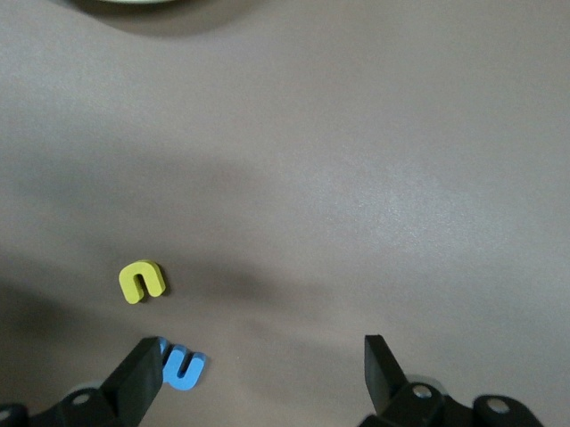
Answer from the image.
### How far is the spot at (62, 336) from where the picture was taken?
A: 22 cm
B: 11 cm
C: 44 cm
A: 22 cm

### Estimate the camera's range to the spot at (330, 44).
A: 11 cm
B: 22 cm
B: 22 cm

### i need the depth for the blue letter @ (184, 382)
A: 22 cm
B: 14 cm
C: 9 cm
A: 22 cm

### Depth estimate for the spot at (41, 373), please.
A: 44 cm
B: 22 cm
B: 22 cm

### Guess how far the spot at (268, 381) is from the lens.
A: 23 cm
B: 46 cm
A: 23 cm

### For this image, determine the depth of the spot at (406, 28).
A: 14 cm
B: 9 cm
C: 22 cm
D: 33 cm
C: 22 cm

